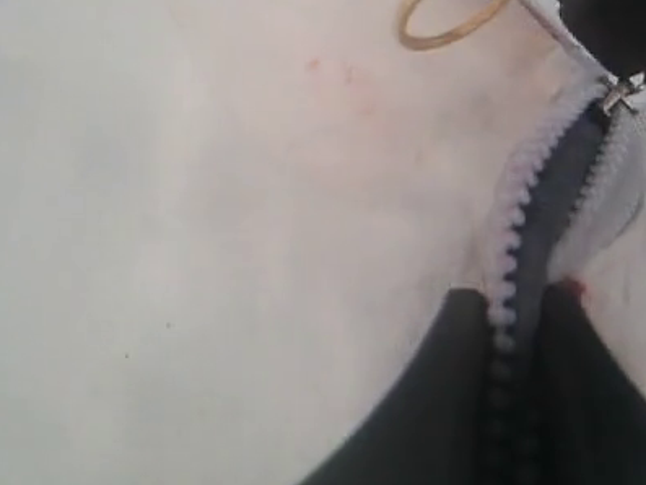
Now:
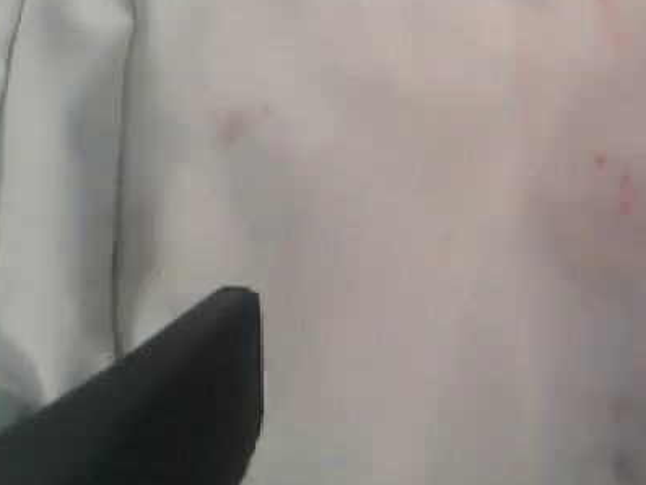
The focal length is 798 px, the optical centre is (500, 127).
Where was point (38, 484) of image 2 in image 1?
on the gripper
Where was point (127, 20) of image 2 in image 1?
out of view
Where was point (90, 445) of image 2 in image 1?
on the gripper
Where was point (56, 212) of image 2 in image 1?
out of view
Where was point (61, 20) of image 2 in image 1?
out of view
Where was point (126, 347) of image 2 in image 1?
on the gripper
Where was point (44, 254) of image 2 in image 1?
out of view
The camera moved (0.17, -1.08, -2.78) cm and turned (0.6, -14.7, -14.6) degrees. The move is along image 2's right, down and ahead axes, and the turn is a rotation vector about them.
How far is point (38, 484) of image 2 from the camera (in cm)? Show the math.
In image 1: it moves with the camera, so can't triangulate
Depth by eye ~ 7.4 cm
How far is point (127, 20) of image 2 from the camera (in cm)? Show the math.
In image 1: out of view, so can't triangulate
Depth by eye ~ 26.7 cm
